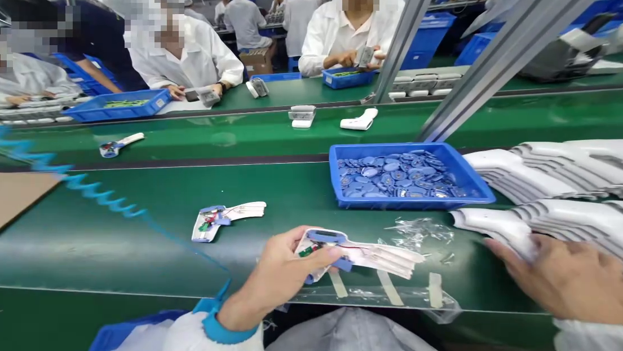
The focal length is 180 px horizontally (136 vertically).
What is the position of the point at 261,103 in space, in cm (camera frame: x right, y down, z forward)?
(-23.5, -44.5, 77.8)

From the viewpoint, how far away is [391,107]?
26.56 inches

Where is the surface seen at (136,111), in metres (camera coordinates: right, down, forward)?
(-0.732, -0.355, 0.625)

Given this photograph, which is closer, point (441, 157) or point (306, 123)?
point (441, 157)

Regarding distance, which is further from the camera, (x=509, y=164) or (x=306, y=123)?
(x=306, y=123)

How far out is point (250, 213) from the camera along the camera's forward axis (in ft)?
1.17

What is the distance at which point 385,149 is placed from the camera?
431mm

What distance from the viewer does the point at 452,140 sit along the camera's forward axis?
99.1 centimetres

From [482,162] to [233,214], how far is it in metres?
0.50

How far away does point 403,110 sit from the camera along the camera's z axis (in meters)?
0.68

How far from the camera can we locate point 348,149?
0.42 m

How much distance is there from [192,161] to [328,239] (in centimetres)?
56.5

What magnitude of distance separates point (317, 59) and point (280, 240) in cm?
107.5

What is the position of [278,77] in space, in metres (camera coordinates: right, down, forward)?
(-0.285, -1.104, 1.423)

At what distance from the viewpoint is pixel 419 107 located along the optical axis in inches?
26.95

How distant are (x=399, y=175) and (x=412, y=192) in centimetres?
5.6

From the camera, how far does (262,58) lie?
89.88 inches

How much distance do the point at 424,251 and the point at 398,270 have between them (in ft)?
0.43

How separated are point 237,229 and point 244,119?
113.1 cm

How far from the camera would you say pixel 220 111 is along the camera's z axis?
0.68m
